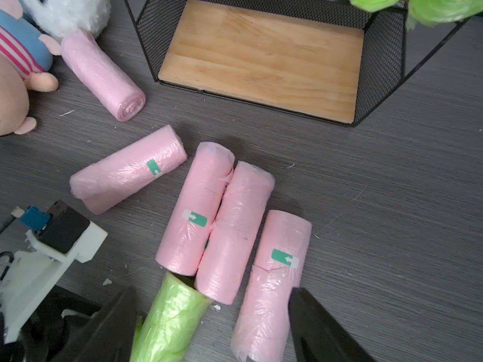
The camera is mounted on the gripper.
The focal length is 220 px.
### what correction lines the end effector up with the lime green plastic trash-bag roll @ x=178, y=308? horizontal and vertical
[A] 1.5 inches to the right / 4.8 inches up
[B] 1.5 inches to the right / 4.8 inches down
[C] 1.5 inches to the left / 4.8 inches down
[D] 1.5 inches to the left / 4.8 inches up
C

### Which direction and how far sideways to align the fingertips with the pink roll @ x=185, y=238?
[A] 1.4 inches to the right
[B] 1.4 inches to the left
B

### Need depth of the lime green plastic trash-bag roll @ x=178, y=308 from the camera.
[A] 1.8 inches
[B] 8.6 inches
[C] 3.9 inches
B

